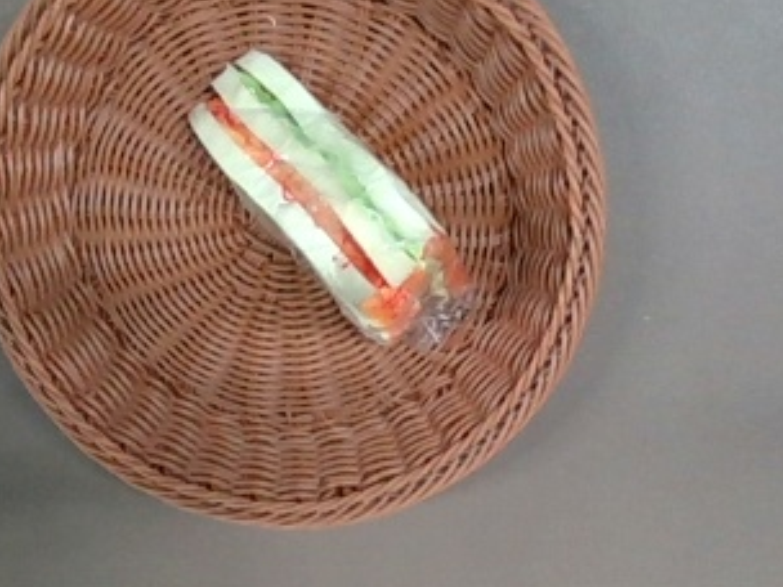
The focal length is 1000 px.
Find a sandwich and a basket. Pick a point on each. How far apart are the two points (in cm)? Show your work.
Sandwich: pixel (330, 204), depth ≈ 40.3 cm
Basket: pixel (73, 335), depth ≈ 50.3 cm
Offset in the image plane ≈ 13.9 cm
Depth offset = 50.3 - 40.3 = 10.0 cm
Total distance = sqrt(offset in the image plane^2 + depth offset^2) = sqrt(13.9^2 + 10.0^2) = 17.1 cm
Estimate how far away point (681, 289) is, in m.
0.505
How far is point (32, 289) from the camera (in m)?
0.487
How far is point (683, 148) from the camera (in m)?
0.484
